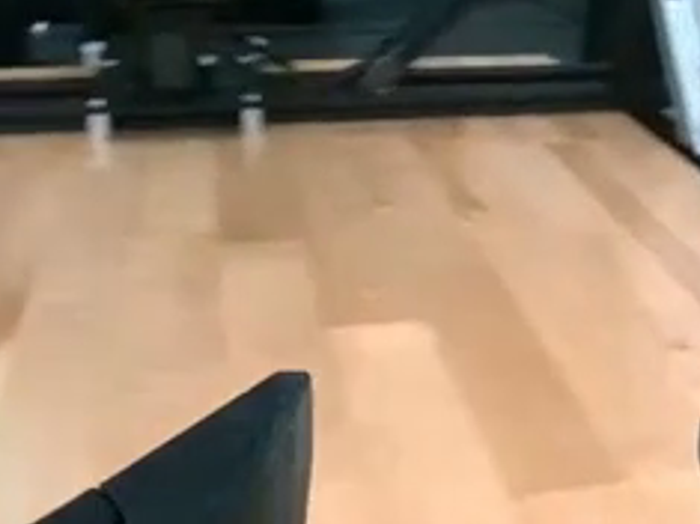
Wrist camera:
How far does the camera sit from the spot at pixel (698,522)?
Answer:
33.1 centimeters
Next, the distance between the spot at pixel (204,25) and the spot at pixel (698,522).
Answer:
50.6 centimeters
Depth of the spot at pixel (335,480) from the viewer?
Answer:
35.6 centimeters
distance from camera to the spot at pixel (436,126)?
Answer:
73.1 centimeters
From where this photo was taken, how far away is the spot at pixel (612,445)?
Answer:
37.4 centimeters
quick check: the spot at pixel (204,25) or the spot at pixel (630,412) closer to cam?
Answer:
The spot at pixel (630,412)
